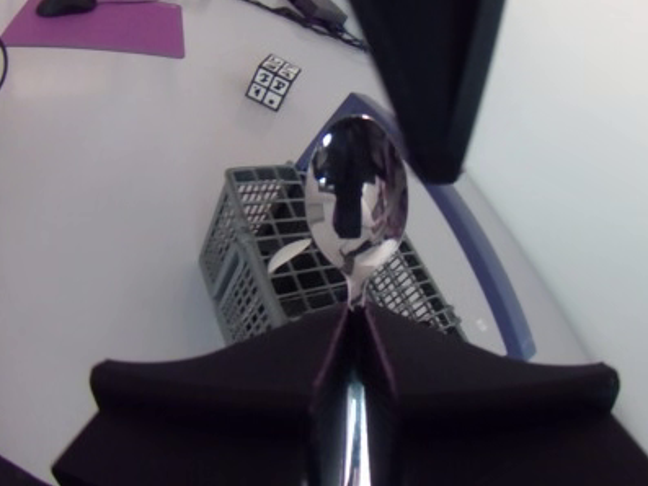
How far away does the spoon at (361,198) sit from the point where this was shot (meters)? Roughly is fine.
0.09
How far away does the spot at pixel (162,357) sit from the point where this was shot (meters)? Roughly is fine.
0.28
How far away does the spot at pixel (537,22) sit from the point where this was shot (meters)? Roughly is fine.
0.57
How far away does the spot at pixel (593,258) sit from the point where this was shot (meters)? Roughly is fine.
0.57
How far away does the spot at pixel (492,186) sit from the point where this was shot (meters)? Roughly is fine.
0.73
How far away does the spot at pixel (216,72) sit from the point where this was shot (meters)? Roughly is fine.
0.56
